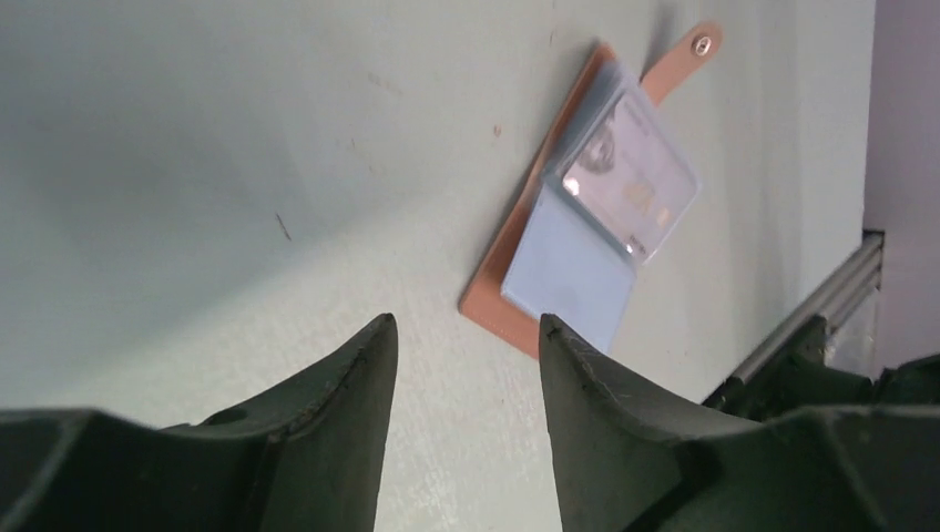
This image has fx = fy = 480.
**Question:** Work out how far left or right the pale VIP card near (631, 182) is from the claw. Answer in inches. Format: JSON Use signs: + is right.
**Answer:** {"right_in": 3.4}

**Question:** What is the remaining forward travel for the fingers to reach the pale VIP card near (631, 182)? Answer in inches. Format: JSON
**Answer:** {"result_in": 4.4}

